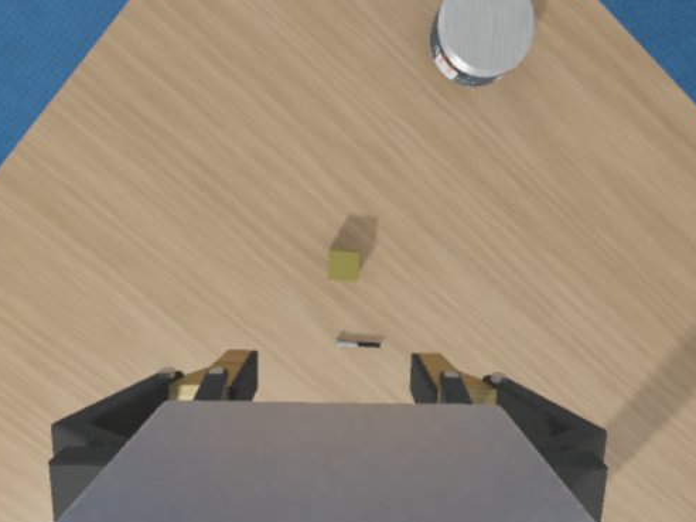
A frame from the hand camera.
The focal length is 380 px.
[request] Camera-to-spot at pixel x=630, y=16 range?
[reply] 1225 millimeters.
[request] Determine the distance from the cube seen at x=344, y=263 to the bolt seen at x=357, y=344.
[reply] 88 millimeters.
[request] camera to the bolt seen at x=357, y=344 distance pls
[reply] 382 millimeters.
